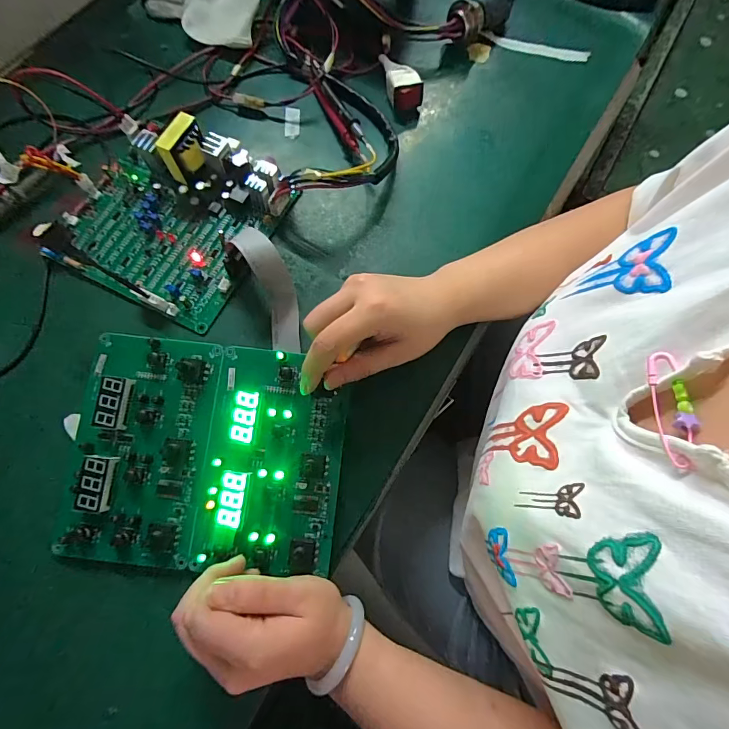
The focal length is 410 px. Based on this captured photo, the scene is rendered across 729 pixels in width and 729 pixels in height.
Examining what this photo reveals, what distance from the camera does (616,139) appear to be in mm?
523

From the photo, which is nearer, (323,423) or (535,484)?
(535,484)

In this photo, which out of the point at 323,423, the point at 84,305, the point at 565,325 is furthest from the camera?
the point at 84,305

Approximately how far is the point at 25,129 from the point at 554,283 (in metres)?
0.542

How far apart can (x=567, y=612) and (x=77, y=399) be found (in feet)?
1.264

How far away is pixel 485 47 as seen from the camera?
1.535ft

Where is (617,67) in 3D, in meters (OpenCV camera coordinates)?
(0.283, -0.333, 0.461)

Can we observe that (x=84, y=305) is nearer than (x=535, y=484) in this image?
No

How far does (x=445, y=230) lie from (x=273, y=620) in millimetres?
358

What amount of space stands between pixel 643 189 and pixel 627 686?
13.94 inches

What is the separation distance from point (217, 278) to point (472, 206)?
263 millimetres

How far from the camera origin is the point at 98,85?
1.468ft

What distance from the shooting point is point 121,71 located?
0.453 metres

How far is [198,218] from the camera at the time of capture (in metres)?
0.393

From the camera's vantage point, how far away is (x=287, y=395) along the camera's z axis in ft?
1.053

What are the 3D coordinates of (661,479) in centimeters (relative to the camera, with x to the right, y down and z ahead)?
(13.1, 5.1, 18.2)

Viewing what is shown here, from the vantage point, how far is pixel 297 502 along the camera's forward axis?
306 millimetres

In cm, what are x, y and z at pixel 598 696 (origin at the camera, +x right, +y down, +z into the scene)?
(10.4, 14.8, 18.4)

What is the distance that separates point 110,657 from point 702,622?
347mm

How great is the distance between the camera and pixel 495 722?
26.7cm

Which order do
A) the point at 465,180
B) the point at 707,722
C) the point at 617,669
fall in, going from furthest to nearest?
the point at 465,180, the point at 617,669, the point at 707,722

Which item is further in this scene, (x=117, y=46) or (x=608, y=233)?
(x=117, y=46)

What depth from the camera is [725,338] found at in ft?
0.613
